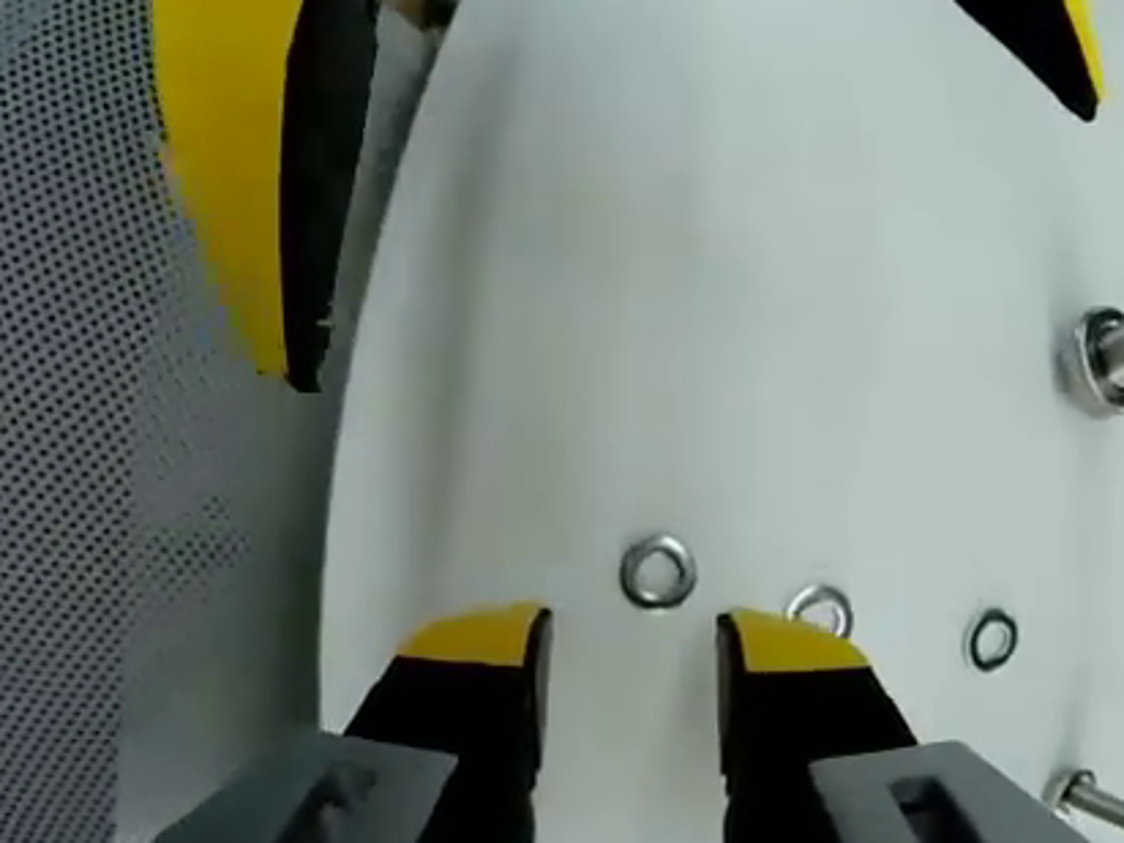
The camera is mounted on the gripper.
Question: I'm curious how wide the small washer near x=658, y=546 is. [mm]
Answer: 19 millimetres, roughly.

